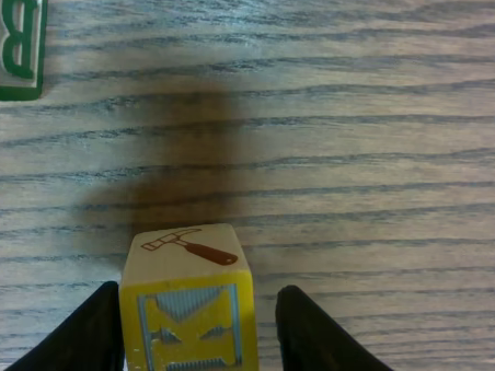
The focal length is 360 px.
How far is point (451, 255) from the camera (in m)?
0.12
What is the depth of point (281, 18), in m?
0.10
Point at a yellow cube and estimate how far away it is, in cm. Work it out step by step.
Location: (185, 294)
Edge pixels: (121, 306), (252, 296)
Size in the image = √((252 − 121)² + (306 − 296)²) = 131 px
Real size ≈ 2.9 cm
Depth = focal length × real size / size in the image = 360 × 2.9 / 131 = 8.0 cm
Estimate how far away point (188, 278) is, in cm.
7.8
